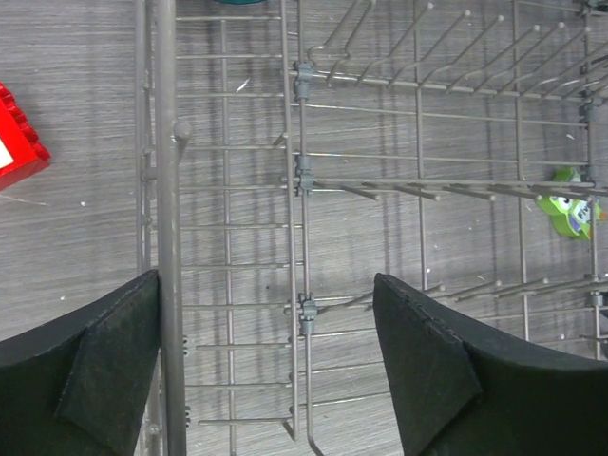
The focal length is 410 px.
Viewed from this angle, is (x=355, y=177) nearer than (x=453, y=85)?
Yes

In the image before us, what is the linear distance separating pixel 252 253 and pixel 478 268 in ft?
0.760

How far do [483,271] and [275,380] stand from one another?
0.767 feet

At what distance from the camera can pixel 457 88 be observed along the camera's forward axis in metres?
0.417

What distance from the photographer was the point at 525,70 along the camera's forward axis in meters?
0.450

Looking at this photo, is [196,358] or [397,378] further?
[196,358]

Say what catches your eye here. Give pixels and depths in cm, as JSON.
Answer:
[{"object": "dish rack", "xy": [295, 171], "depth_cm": 35.7}]

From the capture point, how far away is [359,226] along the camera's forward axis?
1.246 feet

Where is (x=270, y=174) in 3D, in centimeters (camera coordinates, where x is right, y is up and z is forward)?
(-3.0, 4.6, 35.4)

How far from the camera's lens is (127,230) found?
0.314 m

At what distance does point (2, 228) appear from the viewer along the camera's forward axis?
28.5cm

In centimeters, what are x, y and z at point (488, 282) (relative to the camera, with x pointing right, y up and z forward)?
(18.6, -5.5, 42.6)

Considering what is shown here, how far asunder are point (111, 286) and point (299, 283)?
6.06 inches

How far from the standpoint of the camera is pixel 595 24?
0.478m

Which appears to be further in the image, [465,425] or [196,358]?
[196,358]

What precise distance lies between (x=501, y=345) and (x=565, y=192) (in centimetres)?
43.2

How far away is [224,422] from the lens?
1.086ft

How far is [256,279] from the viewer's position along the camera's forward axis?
0.346m
